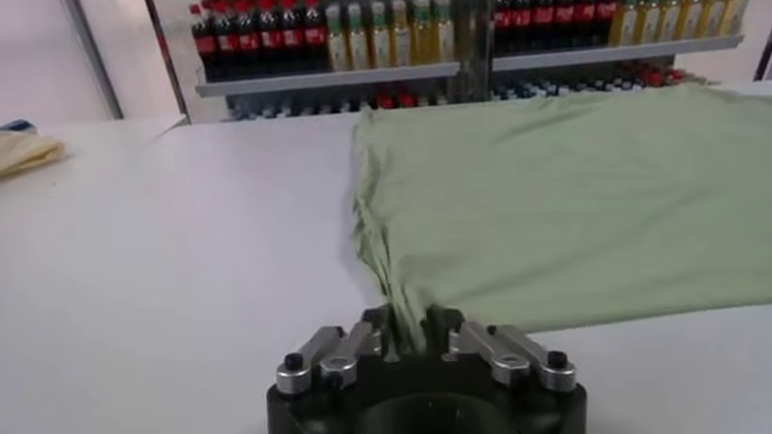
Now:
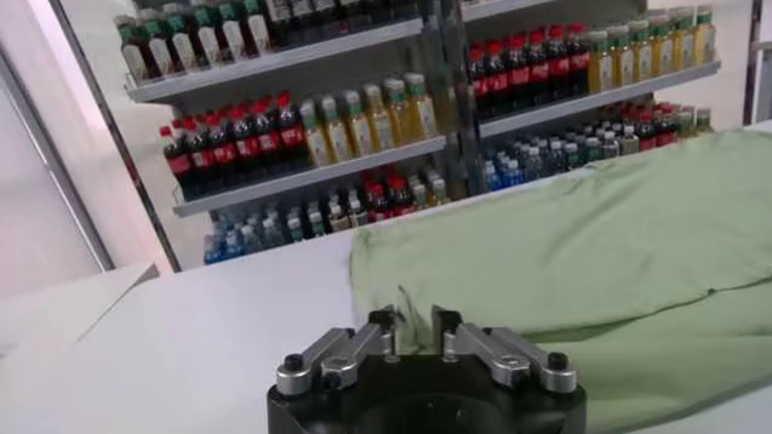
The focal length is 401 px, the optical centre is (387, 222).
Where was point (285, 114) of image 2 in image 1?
[311, 13]
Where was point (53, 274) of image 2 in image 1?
[74, 135]
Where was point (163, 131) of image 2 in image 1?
[192, 9]
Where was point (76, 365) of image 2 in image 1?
[136, 165]
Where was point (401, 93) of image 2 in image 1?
[425, 12]
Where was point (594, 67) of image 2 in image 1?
[618, 19]
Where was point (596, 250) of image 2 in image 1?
[530, 145]
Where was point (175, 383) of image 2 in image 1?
[211, 179]
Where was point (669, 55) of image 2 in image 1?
[695, 20]
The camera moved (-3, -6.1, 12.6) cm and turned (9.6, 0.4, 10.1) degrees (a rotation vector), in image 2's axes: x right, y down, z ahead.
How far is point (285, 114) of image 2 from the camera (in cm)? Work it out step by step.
In image 1: (311, 13)
Lens distortion: small
Without the rotation = (311, 13) rotated by (-9.6, -0.4, -10.1) degrees = (286, 107)
Shift in y = 107 - 114 = -7 px, too small to triangulate
Depth by eye: about 123.8 cm
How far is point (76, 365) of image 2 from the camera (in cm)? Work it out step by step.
In image 1: (136, 165)
Lens distortion: small
Without the rotation = (136, 165) rotated by (-9.6, -0.4, -10.1) degrees = (132, 277)
Shift in y = 277 - 365 = -88 px
Pixels from centre = 277 - 222 = 55 px
Depth = (focal length * move down - pixels from centre * move ahead) / shift = (401 * (-6.1) - 55 * 12.6) / (-88) = (-2446.1 - 693) / (-88) = -3139.1 / (-88) = 35.7 cm
